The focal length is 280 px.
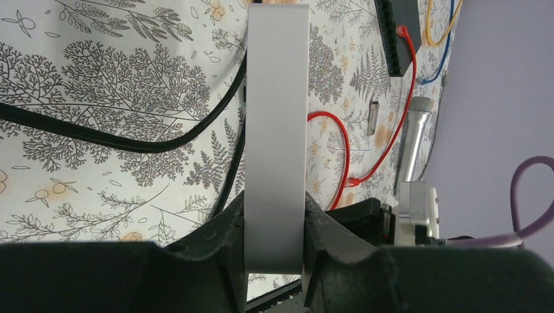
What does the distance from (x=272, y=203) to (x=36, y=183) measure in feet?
0.53

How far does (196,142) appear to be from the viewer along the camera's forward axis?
0.25 metres

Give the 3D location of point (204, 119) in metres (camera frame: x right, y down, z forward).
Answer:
(-0.064, -0.035, 0.243)

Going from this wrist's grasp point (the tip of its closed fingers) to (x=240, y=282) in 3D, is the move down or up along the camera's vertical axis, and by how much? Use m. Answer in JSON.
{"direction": "down", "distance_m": 0.023}

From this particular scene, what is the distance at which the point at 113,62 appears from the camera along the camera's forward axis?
18.7cm

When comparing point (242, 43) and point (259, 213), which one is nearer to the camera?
point (259, 213)

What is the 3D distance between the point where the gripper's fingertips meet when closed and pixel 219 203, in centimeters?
13.8

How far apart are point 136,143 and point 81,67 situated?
59mm

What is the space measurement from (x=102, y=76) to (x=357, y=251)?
19.4 centimetres

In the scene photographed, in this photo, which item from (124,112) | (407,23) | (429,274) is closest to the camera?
(429,274)

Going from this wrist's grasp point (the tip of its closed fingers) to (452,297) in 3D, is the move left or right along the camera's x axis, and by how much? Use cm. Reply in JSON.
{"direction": "right", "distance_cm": 2.1}

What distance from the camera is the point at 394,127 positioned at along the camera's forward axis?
1.894ft

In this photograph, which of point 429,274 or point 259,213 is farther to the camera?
point 259,213

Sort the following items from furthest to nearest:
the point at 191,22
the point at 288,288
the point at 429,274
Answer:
the point at 288,288, the point at 191,22, the point at 429,274

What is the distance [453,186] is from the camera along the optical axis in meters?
0.80

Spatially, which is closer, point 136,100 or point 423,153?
point 136,100

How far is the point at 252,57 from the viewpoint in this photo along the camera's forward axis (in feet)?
0.32

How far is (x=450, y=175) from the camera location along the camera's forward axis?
2.636ft

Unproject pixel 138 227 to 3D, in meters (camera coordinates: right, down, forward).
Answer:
(-0.112, 0.054, 0.222)

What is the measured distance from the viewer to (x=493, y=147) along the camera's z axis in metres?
0.74

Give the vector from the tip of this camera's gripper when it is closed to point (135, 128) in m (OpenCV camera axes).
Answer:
(-0.103, -0.042, 0.057)

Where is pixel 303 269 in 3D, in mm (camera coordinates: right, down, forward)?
(9, 40, 102)

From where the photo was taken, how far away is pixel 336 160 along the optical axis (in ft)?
1.42

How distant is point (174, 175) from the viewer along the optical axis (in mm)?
236

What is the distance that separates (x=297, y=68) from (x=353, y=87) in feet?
1.16

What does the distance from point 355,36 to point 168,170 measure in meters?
0.32

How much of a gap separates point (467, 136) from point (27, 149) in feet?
3.00
